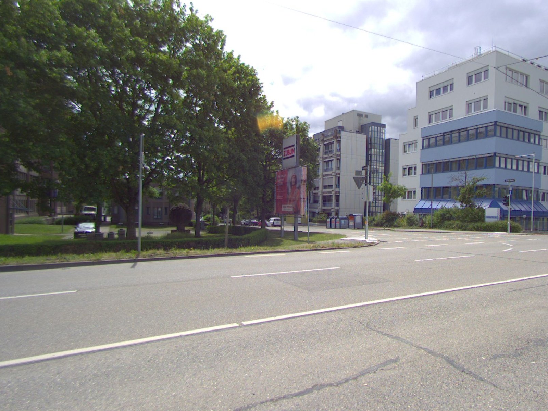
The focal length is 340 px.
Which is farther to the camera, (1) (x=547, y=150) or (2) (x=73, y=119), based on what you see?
(1) (x=547, y=150)

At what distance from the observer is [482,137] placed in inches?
1589

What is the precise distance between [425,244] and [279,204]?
454 inches

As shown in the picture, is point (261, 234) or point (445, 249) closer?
point (445, 249)

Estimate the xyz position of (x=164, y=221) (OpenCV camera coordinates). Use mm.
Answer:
(-15671, 2208, 49953)

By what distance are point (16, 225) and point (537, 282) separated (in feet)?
153

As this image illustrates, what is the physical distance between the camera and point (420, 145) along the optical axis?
1954 inches

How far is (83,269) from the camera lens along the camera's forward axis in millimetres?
8610

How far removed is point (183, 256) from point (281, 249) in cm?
364

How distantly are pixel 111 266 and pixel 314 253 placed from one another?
20.7 feet

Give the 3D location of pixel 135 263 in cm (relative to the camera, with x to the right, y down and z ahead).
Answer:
(-369, 150, 933)

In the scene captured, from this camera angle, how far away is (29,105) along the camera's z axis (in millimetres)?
14884

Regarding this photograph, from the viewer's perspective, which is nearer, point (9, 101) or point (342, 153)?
point (9, 101)

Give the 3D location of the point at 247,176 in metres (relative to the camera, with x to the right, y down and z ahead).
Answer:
(-1.76, -1.88, 23.03)

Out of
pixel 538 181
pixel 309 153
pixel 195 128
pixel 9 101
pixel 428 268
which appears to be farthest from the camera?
pixel 538 181

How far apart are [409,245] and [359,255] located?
458 cm

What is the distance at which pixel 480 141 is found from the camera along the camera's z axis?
4074 centimetres

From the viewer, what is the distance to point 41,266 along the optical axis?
8.96 metres

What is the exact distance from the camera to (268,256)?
37.0 ft

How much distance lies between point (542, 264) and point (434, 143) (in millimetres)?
42363

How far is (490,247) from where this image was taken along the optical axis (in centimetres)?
1330

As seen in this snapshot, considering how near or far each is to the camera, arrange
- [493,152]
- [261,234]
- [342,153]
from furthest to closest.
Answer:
[342,153]
[493,152]
[261,234]

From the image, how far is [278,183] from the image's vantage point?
24439 millimetres
